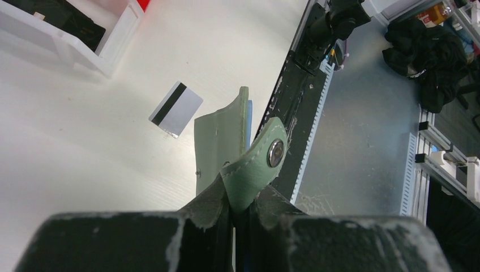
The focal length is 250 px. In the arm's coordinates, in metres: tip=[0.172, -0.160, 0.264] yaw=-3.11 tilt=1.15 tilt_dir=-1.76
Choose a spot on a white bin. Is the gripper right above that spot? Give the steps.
White bin: at (117, 14)
Where the gripper would land: (167, 182)
Offset right in the picture ≈ -0.095 m
Offset up in the picture ≈ 0.253 m
Picture right, in the arm's axes = (cos(yaw), sin(yaw)) = (cos(-3.11), sin(-3.11)) = (-1.000, -0.032)
Picture up, in the arm's axes = (-sin(yaw), cos(yaw)) = (0.032, -1.000)
Move = offset right × picture right + offset up × picture up = -0.095 × (-1.000, -0.032) + 0.253 × (0.032, -1.000) = (0.103, -0.250) m
New position = tip + move = (0.172, -0.160) + (0.103, -0.250) = (0.275, -0.410) m
Length of the move = √(0.103² + (-0.250)²) = 0.270 m
Lined up (within 0.02 m)? 0.270 ≥ 0.02, so no
